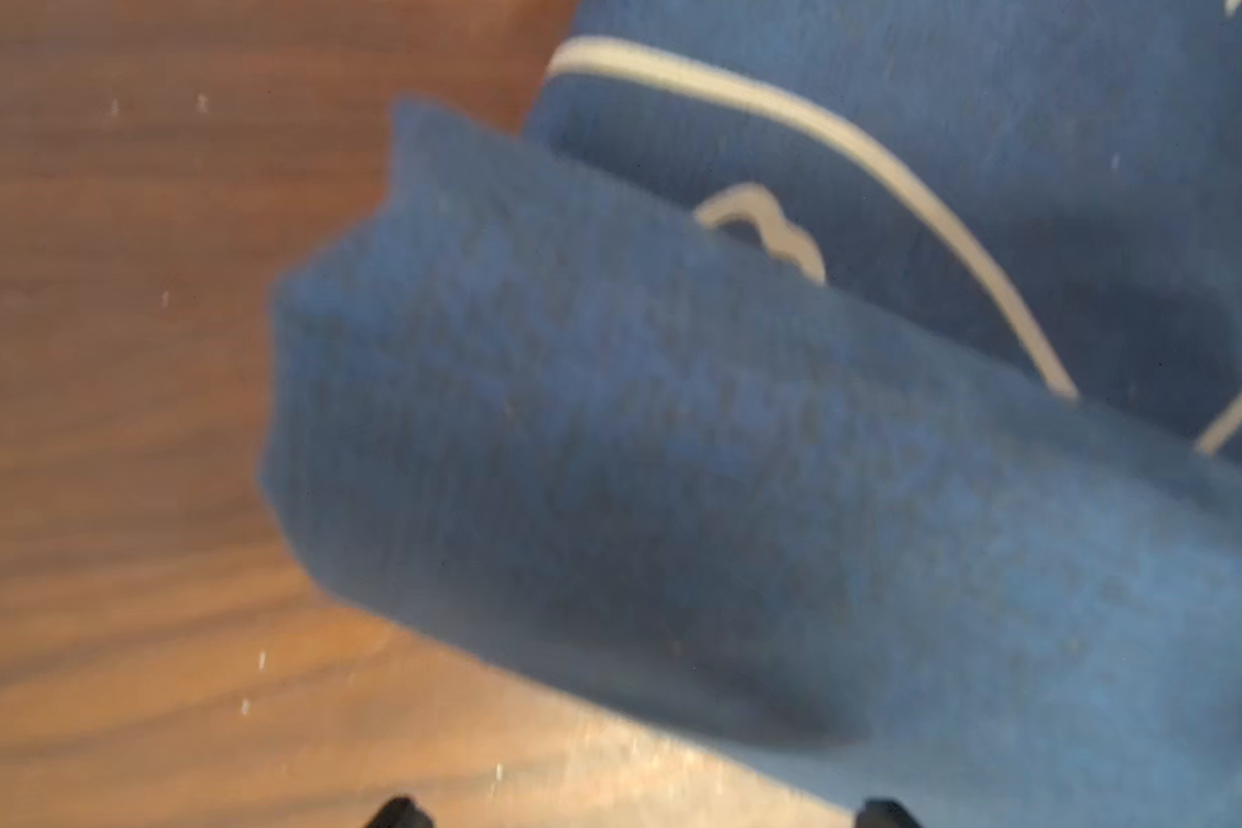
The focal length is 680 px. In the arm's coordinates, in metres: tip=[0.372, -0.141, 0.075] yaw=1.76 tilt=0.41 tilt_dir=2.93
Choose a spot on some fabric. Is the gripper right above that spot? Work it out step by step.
Fabric: at (1159, 178)
Where the gripper would land: (589, 619)
Error right in the image ≈ 0.122 m
Error up in the image ≈ 0.089 m
Image right, in the arm's axes = (cos(yaw), sin(yaw)) = (cos(1.76), sin(1.76)) = (-0.188, 0.982)
Image up, in the arm's axes = (-sin(yaw), cos(yaw)) = (-0.982, -0.188)
Move = error right × image right + error up × image up = 0.122 × (-0.188, 0.982) + 0.089 × (-0.982, -0.188) = (-0.110, 0.103) m
New position = tip + move = (0.372, -0.141) + (-0.110, 0.103) = (0.262, -0.038) m
Distance to move = √((-0.110)² + 0.103²) = 0.151 m
Lined up (within 0.02 m)? 0.151 ≥ 0.02, so no
